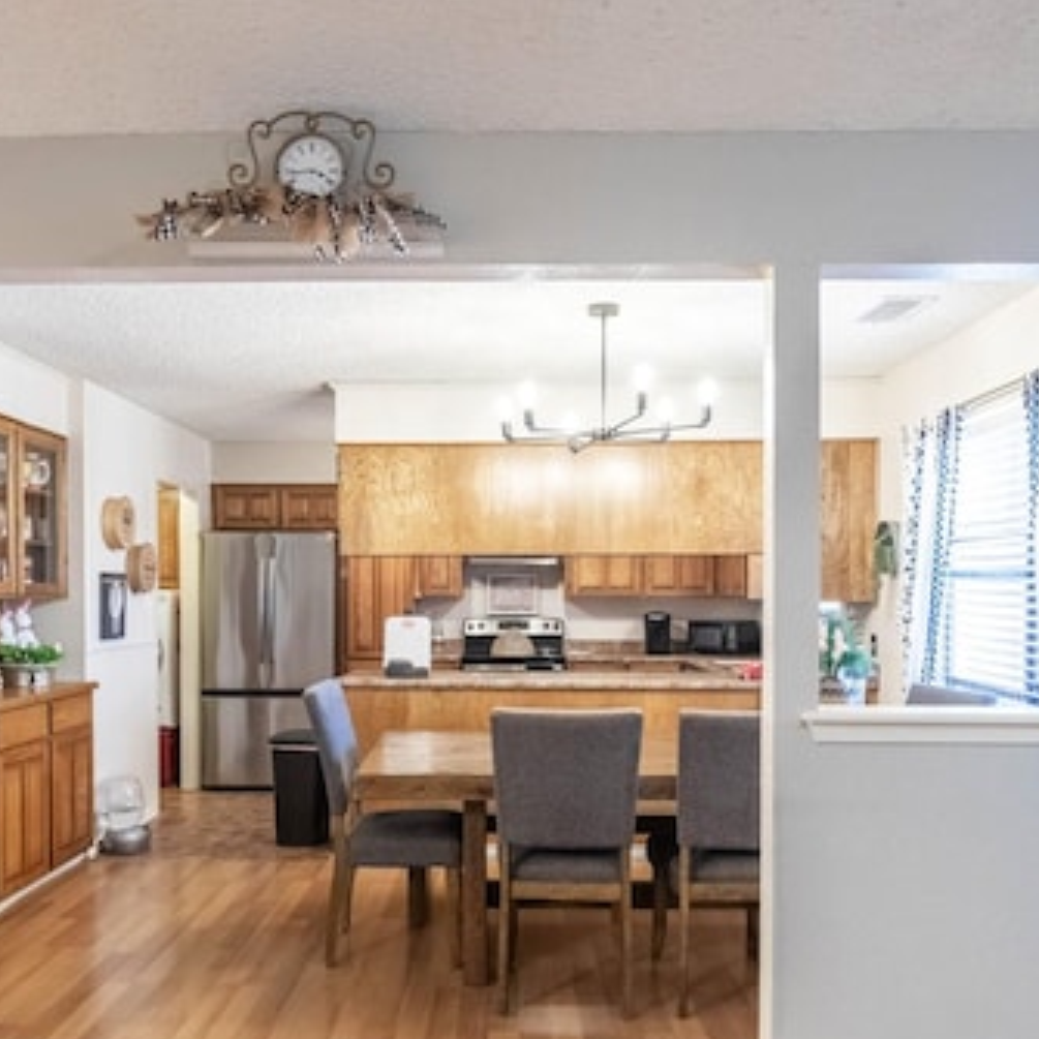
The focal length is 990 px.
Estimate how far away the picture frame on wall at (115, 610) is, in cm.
540.6
